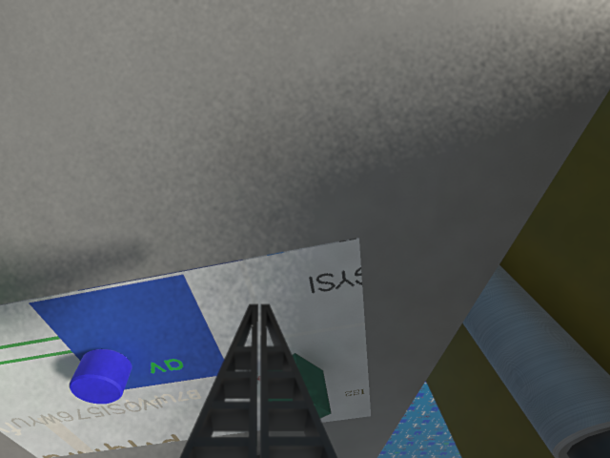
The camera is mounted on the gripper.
Question: Does the TCP fall short of the spot at (6, 253) after 3cm along its heading? Write 1 for yes and 0 for no.
Answer: 1

Question: Is the spot at (6, 253) on the gripper's right or left side? Reply in plain English.
Answer: Left, I think.

Question: Tell me the sideways distance I'd have to cover to line up with the cylinder. Reply in plain English.
Answer: 11.2cm left.

